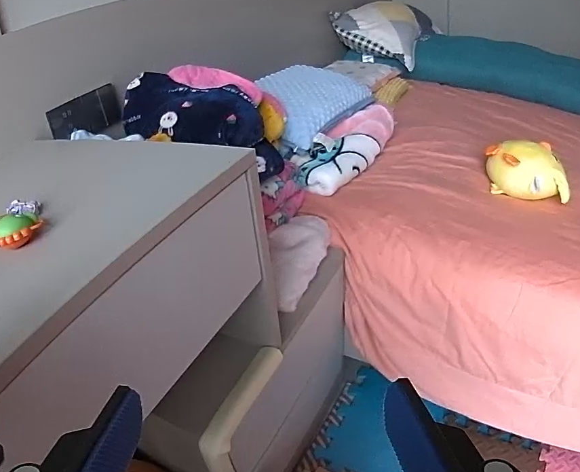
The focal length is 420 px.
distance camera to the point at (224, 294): 458mm.
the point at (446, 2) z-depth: 2320mm.
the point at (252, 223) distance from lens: 482mm.
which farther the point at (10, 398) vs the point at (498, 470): The point at (10, 398).
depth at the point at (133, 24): 804mm.
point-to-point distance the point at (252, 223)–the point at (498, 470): 427mm.
